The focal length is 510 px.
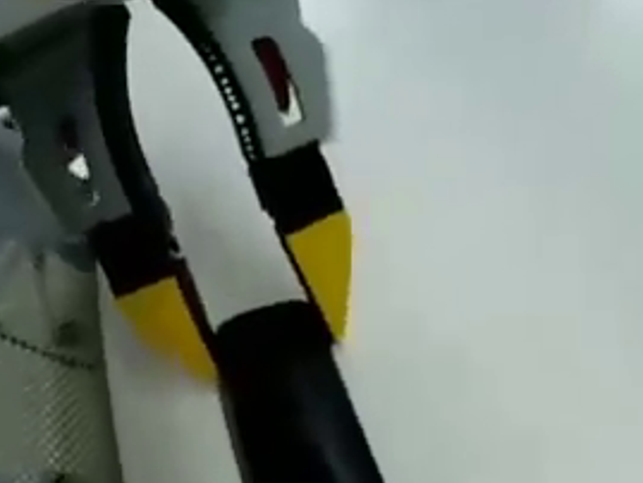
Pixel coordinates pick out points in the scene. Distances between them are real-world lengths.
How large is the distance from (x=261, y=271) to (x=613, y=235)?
0.151 m

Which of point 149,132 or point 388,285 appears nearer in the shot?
point 388,285

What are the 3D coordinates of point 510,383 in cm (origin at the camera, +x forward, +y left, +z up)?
(15.8, -6.4, -4.7)

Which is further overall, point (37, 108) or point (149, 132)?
point (149, 132)

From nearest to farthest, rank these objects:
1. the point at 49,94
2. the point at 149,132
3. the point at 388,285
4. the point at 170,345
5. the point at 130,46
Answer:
the point at 49,94
the point at 170,345
the point at 388,285
the point at 149,132
the point at 130,46

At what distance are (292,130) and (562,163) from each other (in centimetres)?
14.9

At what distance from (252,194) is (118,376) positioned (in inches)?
4.05

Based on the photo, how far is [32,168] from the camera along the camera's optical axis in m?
0.128

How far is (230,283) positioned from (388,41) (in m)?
0.206

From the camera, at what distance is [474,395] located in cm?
15.8

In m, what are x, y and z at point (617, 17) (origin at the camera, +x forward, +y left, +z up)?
(0.329, -0.230, 0.190)

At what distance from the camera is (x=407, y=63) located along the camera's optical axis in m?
0.297

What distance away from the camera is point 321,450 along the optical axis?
139 millimetres

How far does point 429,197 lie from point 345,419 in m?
0.111

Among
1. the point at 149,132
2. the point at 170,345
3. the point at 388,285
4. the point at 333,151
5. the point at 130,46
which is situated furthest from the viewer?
the point at 130,46

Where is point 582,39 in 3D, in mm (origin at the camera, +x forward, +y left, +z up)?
(304, -178, 150)

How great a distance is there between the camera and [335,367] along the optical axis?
163 mm

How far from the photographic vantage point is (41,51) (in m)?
0.115

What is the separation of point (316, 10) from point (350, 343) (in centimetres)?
29.1

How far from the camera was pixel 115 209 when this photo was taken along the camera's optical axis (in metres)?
0.138

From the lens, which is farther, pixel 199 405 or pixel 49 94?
pixel 199 405

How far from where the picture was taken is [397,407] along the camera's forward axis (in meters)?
0.160

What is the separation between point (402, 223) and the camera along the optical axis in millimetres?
211
